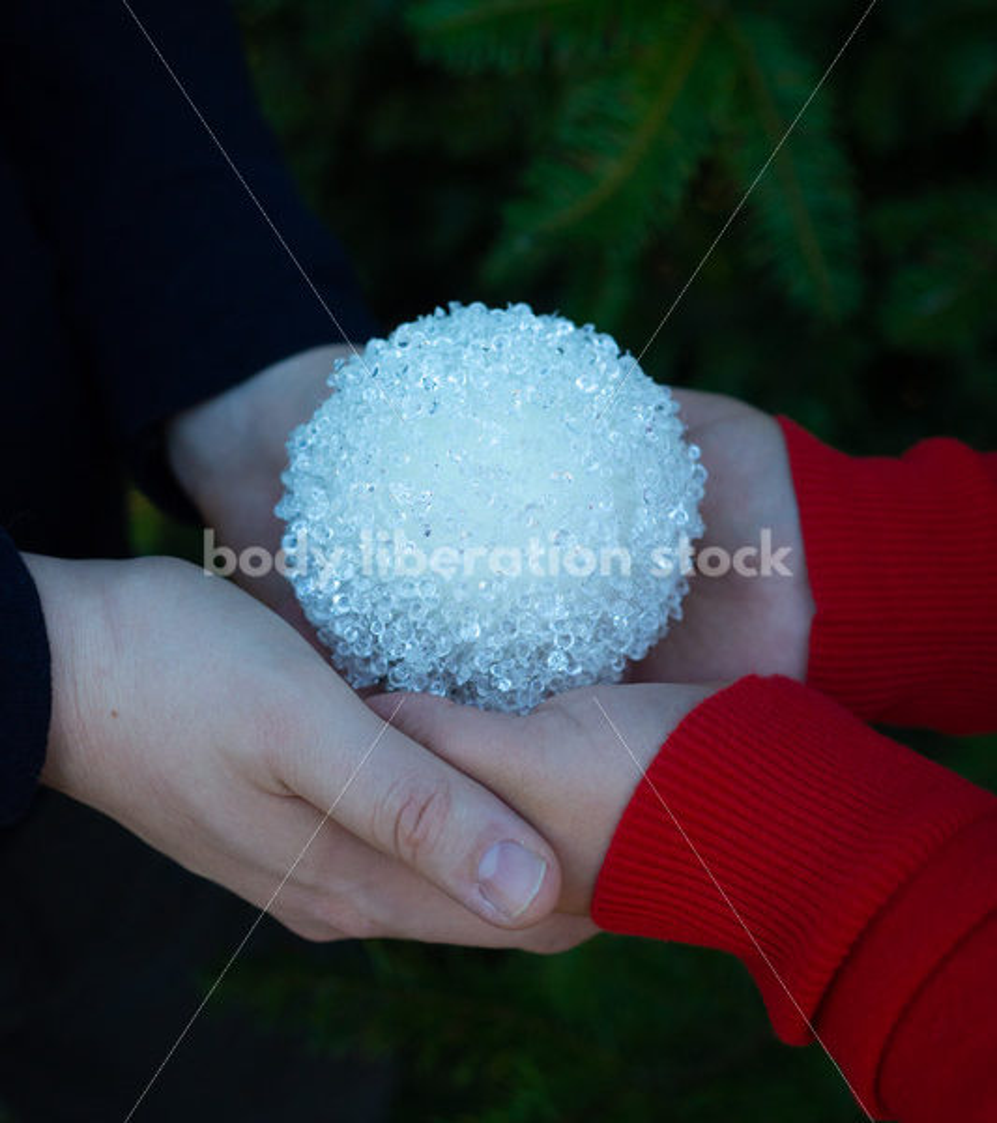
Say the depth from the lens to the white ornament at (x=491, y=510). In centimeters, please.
37.1cm
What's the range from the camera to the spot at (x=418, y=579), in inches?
14.8in
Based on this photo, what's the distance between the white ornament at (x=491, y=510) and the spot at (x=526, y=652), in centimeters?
3.6cm
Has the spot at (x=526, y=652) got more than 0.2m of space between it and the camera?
Yes
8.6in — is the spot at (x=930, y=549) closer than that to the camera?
No
